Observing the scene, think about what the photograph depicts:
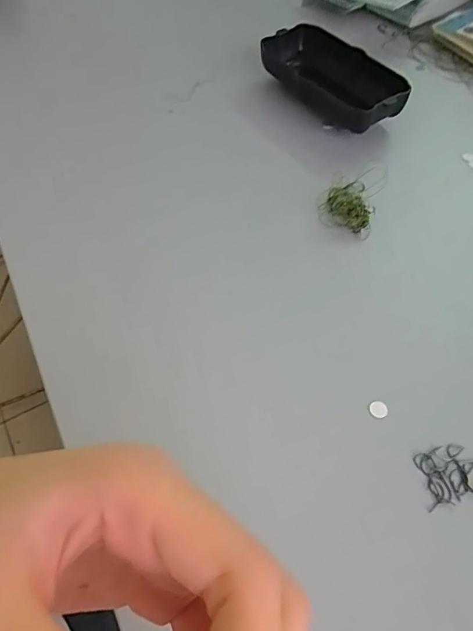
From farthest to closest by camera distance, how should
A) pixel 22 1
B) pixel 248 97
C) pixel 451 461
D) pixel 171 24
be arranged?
pixel 171 24, pixel 22 1, pixel 248 97, pixel 451 461

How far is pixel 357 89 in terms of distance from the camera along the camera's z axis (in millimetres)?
315

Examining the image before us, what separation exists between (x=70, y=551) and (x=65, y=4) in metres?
0.471

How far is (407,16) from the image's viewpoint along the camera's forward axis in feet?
1.200

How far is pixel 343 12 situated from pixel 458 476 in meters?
0.384

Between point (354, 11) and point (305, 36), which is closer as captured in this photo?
point (305, 36)

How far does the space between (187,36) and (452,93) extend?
1.126 ft

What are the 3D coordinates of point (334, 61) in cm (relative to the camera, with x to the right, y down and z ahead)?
(7.2, -18.7, 33.1)

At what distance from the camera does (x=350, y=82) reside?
0.321 metres

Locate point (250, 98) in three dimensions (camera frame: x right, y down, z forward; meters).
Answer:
(0.010, -0.160, 0.333)

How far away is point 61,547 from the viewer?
10.4cm

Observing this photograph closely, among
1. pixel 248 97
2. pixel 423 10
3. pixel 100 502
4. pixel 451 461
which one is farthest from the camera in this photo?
pixel 423 10

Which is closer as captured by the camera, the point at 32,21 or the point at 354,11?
the point at 354,11

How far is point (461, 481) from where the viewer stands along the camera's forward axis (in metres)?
0.187

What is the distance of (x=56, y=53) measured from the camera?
1.610 feet

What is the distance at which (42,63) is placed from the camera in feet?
1.655

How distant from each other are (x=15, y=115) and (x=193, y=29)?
9.40 inches

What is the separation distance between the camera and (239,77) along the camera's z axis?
0.338 metres

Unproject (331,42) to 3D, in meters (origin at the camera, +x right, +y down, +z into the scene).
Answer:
(0.070, -0.202, 0.334)

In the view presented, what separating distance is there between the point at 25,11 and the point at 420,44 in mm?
361

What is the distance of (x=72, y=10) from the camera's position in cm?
42.2

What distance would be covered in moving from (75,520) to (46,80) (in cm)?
57.0

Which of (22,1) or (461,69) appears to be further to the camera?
(22,1)
